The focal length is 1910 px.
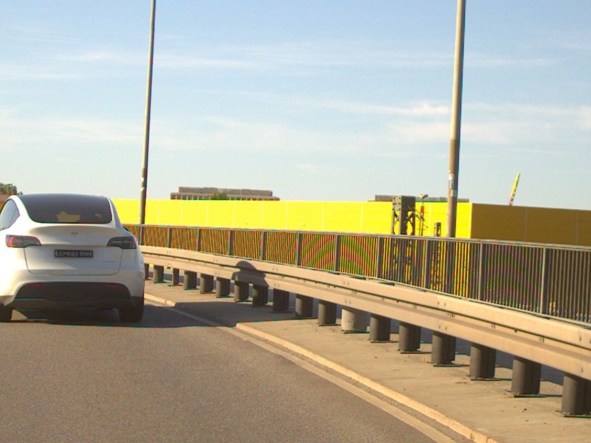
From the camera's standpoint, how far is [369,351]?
17975 mm

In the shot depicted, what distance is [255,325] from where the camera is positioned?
2233 centimetres

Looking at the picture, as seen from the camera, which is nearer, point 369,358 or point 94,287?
point 369,358

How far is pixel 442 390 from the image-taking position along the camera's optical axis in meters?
14.7

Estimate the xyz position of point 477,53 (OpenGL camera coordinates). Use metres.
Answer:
(2.64, 2.43, -27.93)

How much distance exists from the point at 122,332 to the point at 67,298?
2.26 meters

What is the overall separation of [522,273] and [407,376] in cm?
900

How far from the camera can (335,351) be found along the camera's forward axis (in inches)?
721

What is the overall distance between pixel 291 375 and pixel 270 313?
7275 mm

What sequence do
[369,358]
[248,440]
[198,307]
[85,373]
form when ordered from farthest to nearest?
1. [198,307]
2. [369,358]
3. [85,373]
4. [248,440]

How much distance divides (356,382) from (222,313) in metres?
8.79

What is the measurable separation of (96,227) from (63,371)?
649 cm

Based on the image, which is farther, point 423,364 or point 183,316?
point 183,316

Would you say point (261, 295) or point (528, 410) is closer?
point (528, 410)

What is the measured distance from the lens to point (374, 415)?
13428mm

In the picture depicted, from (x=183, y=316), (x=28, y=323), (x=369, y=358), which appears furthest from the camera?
(x=183, y=316)

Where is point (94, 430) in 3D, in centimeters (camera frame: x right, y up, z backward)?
(-130, -134, -1232)

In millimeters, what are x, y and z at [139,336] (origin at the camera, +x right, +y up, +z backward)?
(-1675, -1226, -20440)

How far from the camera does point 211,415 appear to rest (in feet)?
43.8

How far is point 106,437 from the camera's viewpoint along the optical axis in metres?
12.0

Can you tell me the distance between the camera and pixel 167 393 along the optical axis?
14.7 m

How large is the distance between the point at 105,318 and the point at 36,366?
21.5ft

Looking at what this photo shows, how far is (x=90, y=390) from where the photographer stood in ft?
48.2
